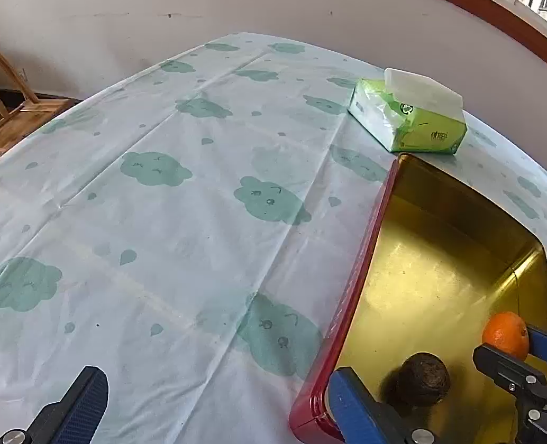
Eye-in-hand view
How far is the bench at (x=24, y=125) from me, looking through this camera? Measure in cm. No need to be exact.
=> 88
Could you check if the point at (x=60, y=233) is closer to the camera than 39 centimeters? Reply YES or NO.
=> YES.
The bench at (x=24, y=125) to the point at (x=317, y=208), how far? Measure in cm. No need to be exact.
=> 114
The point at (x=174, y=139) or the point at (x=414, y=247): which one is farther away from the camera?
=> point at (x=174, y=139)
i need the depth for the point at (x=317, y=208)
Measure in cm. No need to be exact.
=> 27
From the camera, how far is the point at (x=188, y=149)? Measure in cm. No need to be exact.
=> 30
Depth of the point at (x=336, y=167) from the viewer? Measure in cm. No need to be exact.
=> 32
Work out how far the point at (x=318, y=188) is from the camera's viewpoint. Measure in cm. No need to be exact.
=> 29
